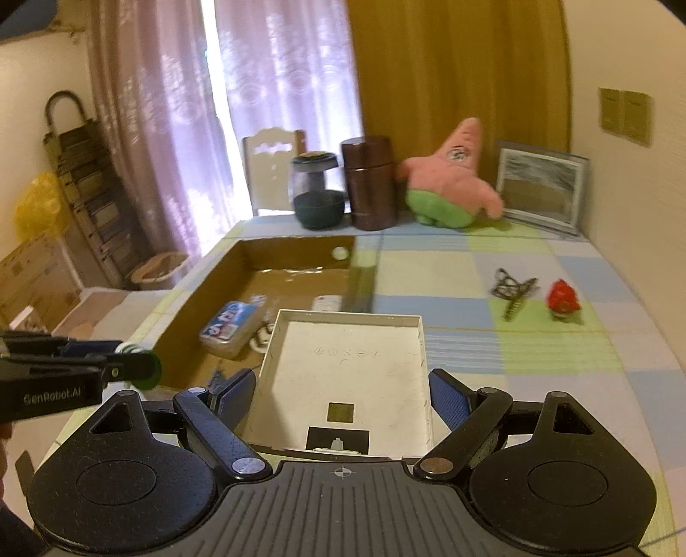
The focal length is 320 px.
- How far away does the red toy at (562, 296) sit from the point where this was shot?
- 14.2in
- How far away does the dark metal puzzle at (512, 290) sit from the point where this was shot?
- 17.1in
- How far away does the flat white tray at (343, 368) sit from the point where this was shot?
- 5.9in
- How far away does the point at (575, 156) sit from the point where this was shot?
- 19.5in
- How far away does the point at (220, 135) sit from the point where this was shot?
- 58.8in
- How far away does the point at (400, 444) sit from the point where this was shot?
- 4.7in
